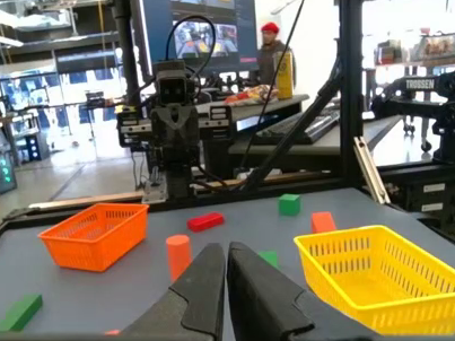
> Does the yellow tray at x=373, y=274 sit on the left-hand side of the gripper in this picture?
nope
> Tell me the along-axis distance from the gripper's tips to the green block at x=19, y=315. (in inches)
Approximately 10.1 in.
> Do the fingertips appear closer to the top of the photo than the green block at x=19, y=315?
Yep.
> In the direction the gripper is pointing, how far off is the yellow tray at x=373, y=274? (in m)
Close to 0.282 m.
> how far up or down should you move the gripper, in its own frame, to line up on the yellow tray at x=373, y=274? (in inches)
You'd move 6.9 in down.
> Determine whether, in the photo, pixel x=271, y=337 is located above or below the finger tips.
In the photo, pixel x=271, y=337 is below the finger tips.
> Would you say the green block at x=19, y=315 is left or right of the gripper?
Left, I think.
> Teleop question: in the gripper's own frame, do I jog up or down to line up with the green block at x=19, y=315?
Move the gripper down.
